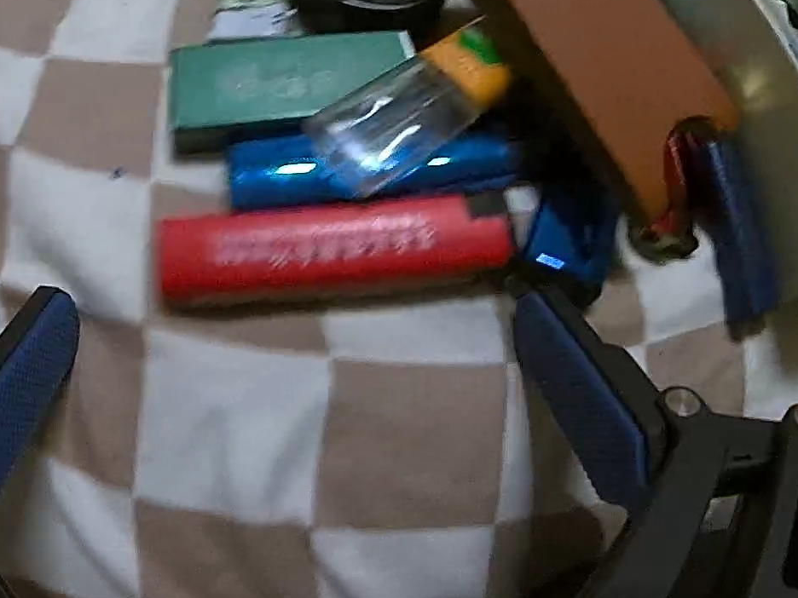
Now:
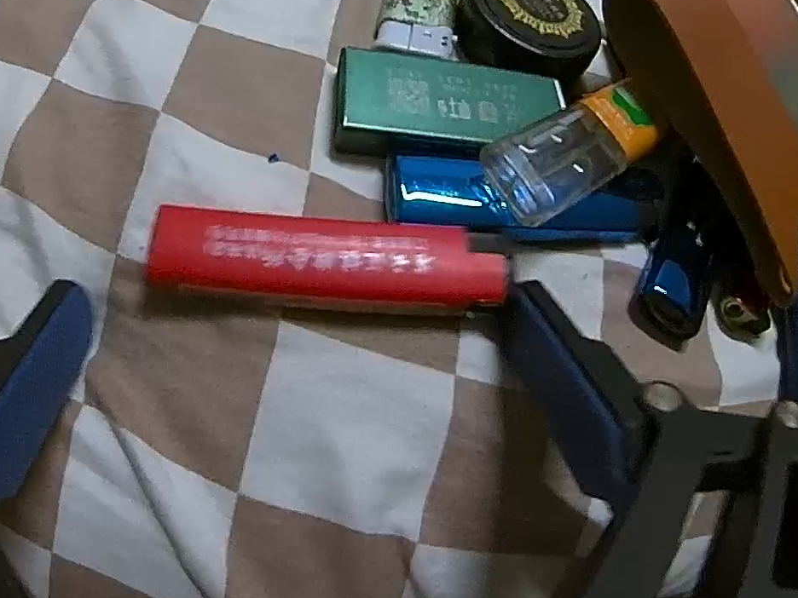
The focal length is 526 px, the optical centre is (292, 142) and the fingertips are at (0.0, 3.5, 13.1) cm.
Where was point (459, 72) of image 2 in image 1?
[292, 48]
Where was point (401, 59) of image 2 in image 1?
[231, 47]
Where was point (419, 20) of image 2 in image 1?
[250, 3]
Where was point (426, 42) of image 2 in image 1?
[257, 24]
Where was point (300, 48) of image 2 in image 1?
[140, 59]
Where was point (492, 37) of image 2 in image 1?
[331, 3]
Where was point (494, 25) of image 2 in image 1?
out of view
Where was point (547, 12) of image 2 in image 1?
out of view
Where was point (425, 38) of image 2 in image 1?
[255, 21]
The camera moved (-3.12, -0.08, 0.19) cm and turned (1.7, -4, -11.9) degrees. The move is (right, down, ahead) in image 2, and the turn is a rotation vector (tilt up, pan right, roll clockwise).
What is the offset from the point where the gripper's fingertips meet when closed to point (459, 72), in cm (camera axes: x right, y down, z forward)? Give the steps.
In image 1: (292, 48)
Lens distortion: small
With the camera's turn undone = (292, 48) rotated by (-1.7, 4, 11.9) degrees = (346, 69)
Shift in x = 346 − 459 = -113 px
Pixels from centre = 346 − 292 = 54 px
Depth = (focal length × move right − pixels from centre × move ahead) ÷ shift = (526 × (-3.12) − 54 × 0.19) ÷ (-113) = (-1641.12 − 10.26) ÷ (-113) = -1651.38 ÷ (-113) = 14.6 cm
Right of the camera ≈ 4.9 cm
Down from the camera ≈ -2.0 cm
Offset = (right, down, depth) − fingertips = (4.9, -2.0, 14.6) − (0.0, 3.5, 13.1) = (4.9, -5.5, 1.5) cm
Between the fingers? no
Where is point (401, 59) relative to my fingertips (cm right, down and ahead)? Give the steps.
In image 1: (231, 47)
Lens distortion: small
With the camera's turn undone = (231, 47) rotated by (-1.7, 4, 11.9) degrees = (287, 57)
Shift in x = 287 − 401 = -114 px
Pixels from centre = 287 − 292 = -5 px
Depth = (focal length × move right − pixels from centre × move ahead) ÷ shift = (526 × (-3.12) − (-5) × 0.19) ÷ (-114) = (-1641.12 − (-0.95)) ÷ (-114) = -1640.17 ÷ (-114) = 14.4 cm
Right of the camera = (x − centre x) × depth ÷ focal length = (401 − 292) × 14.4 ÷ 526 = 3.0 cm
Down from the camera = (y − centre y) × depth ÷ focal length = (59 − 142) × 14.4 ÷ 526 = -2.3 cm
Offset = (right, down, depth) − fingertips = (3.0, -2.3, 14.4) − (0.0, 3.5, 13.1) = (3.0, -5.8, 1.3) cm
Between the fingers? no
